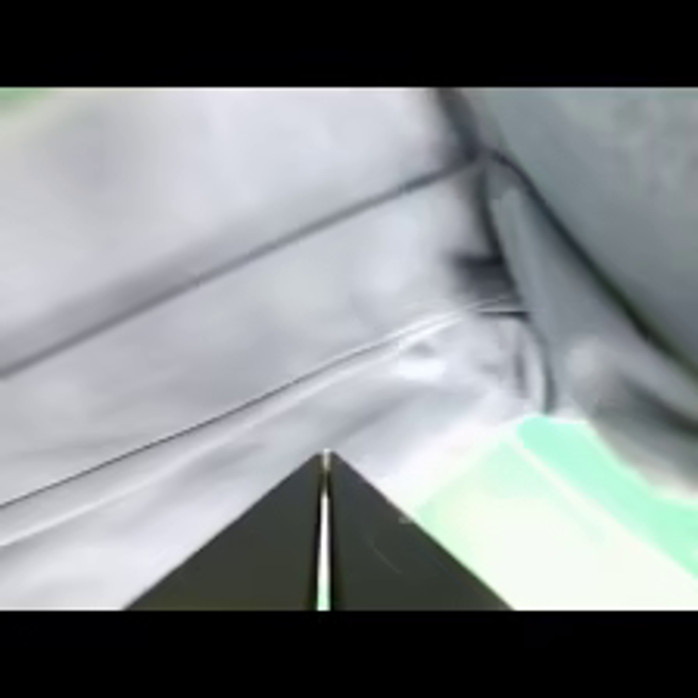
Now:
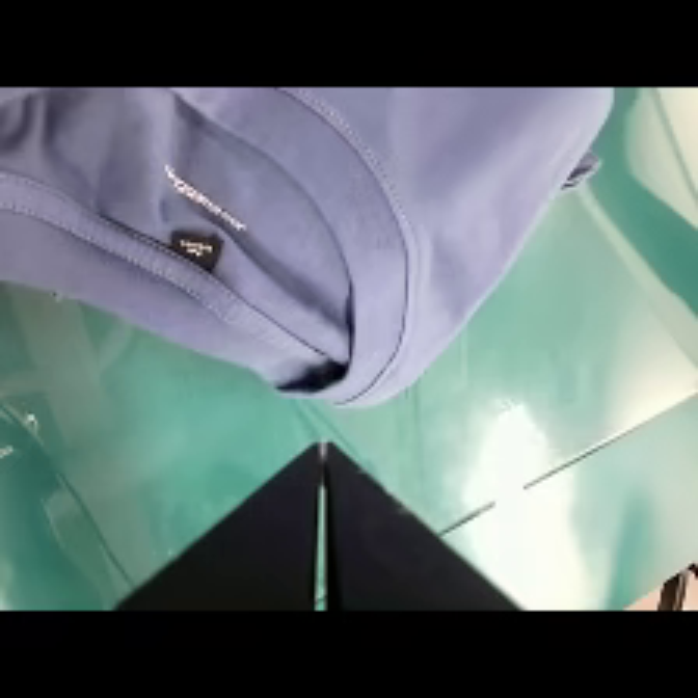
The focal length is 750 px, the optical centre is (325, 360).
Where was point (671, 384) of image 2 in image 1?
out of view
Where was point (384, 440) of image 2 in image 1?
out of view
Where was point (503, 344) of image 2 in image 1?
out of view
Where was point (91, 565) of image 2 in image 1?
out of view
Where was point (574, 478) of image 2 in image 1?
out of view
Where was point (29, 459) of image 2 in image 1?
out of view
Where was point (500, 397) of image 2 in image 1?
out of view
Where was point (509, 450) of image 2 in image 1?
out of view
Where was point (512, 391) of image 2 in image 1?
out of view
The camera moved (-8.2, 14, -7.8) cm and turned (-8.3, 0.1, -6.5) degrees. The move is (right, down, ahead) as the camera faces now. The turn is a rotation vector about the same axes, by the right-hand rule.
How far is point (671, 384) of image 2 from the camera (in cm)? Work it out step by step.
Match in image 1: out of view, so can't triangulate
Depth ~ 52.7 cm
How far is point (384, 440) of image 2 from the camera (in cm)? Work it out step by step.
Match in image 1: out of view, so can't triangulate
Depth ~ 40.6 cm
